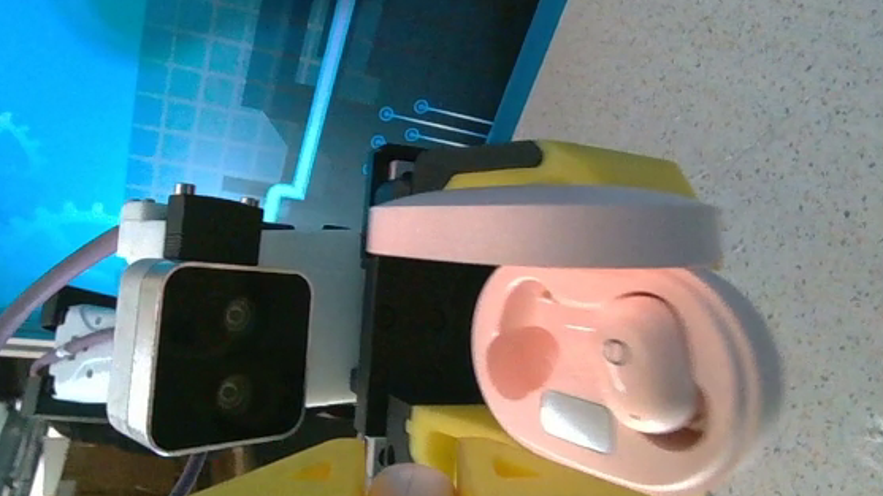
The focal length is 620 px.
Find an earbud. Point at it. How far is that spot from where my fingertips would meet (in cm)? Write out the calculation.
Where the fingertips would meet: at (411, 468), depth ≈ 9.3 cm
Earbud: at (650, 393), depth ≈ 9.4 cm
Ahead = object depth - fingertip depth = 9.4 - 9.3 = 0.1 cm
Right of the fingertips ≈ 3.6 cm
Down from the fingertips ≈ -1.1 cm
Total distance = sqrt(ahead^2 + right^2 + down^2) = sqrt(0.1^2 + 3.6^2 + (-1.1)^2) = 3.8 cm
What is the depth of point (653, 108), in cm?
50.3
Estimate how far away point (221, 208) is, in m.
0.15
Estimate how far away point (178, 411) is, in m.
0.14
